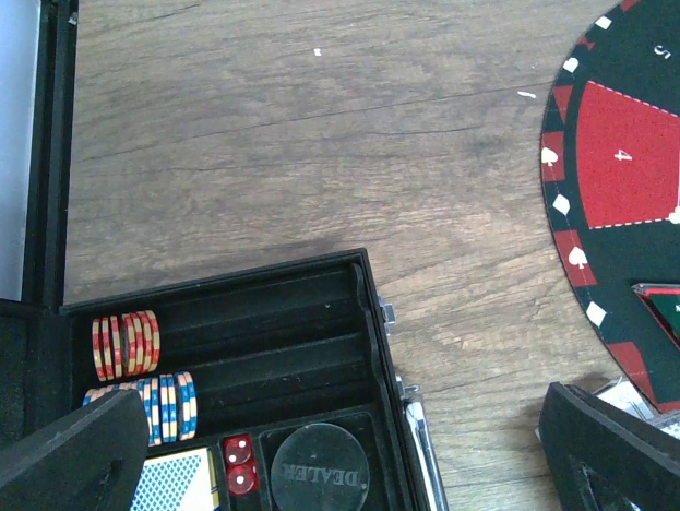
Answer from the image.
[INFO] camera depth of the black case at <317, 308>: 0.295 m
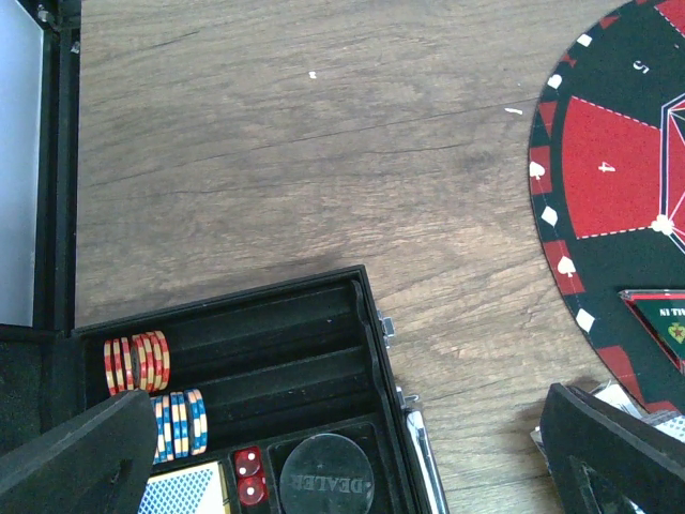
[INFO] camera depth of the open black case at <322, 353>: 0.296 m
